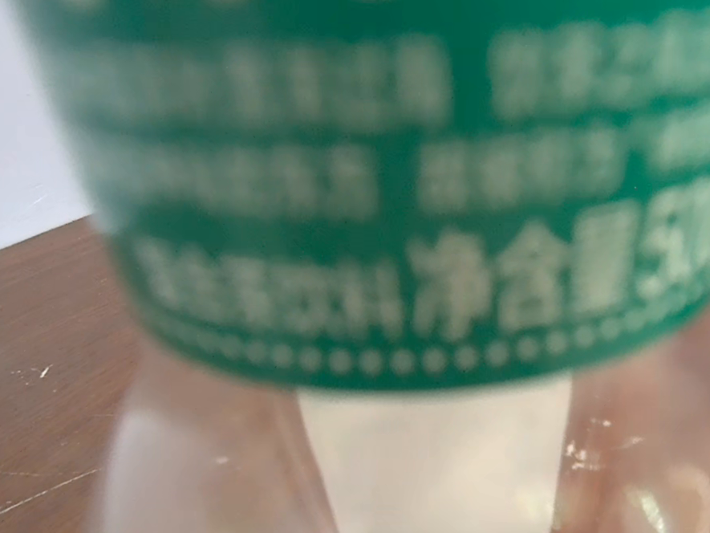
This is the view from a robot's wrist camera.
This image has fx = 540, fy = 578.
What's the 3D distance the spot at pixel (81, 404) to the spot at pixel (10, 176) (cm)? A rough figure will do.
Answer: 31 cm
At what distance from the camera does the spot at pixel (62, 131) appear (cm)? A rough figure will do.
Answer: 56 cm
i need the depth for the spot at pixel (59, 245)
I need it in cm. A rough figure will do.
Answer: 52 cm
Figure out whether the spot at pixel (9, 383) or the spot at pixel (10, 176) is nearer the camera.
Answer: the spot at pixel (9, 383)
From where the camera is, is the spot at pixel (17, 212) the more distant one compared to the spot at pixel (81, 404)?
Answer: yes
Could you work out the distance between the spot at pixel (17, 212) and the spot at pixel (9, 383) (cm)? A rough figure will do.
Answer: 26 cm
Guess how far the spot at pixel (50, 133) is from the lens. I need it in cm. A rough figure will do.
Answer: 56 cm
